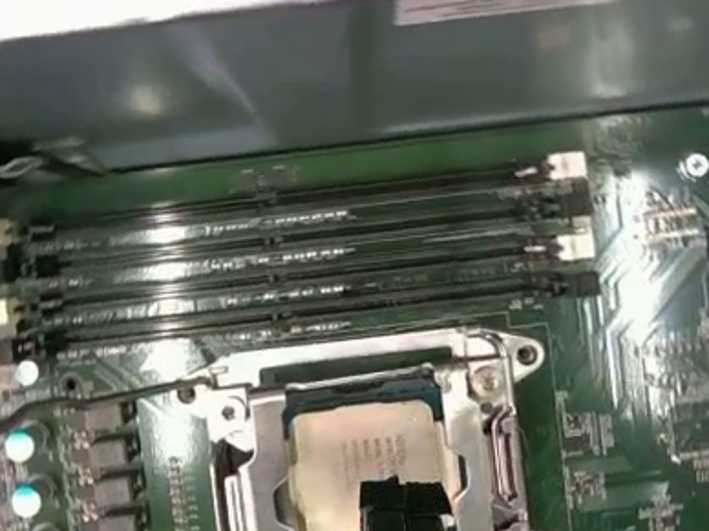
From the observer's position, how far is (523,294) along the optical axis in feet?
0.65

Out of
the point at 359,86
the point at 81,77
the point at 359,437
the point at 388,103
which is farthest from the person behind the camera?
the point at 359,437

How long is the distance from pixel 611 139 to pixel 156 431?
0.15 metres

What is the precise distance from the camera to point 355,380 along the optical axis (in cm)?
20.0

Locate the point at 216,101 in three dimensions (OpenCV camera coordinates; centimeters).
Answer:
(-2.6, -3.1, 13.6)

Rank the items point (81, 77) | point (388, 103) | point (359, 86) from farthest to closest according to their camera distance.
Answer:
point (388, 103)
point (359, 86)
point (81, 77)

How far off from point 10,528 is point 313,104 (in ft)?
0.49

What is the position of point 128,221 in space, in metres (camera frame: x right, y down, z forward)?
(-0.062, -0.012, 0.199)

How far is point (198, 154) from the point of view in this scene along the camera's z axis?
0.19 meters

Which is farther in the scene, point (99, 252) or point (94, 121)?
point (99, 252)

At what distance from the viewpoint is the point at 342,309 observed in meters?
0.20

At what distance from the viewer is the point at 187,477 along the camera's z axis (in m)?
0.20

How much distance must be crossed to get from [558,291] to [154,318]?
0.11m

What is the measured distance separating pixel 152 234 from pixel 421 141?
0.08 metres

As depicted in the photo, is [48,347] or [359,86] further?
[48,347]

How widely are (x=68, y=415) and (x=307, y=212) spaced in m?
0.09

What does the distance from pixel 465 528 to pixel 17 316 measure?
0.425 ft

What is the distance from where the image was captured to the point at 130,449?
202 millimetres

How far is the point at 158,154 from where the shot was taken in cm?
18.9

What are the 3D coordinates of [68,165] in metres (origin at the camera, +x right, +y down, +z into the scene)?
(-0.078, -0.028, 0.196)

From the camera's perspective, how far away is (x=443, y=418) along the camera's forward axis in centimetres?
19.6

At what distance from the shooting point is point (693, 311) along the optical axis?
20.1cm

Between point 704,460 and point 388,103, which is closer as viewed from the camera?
point 388,103
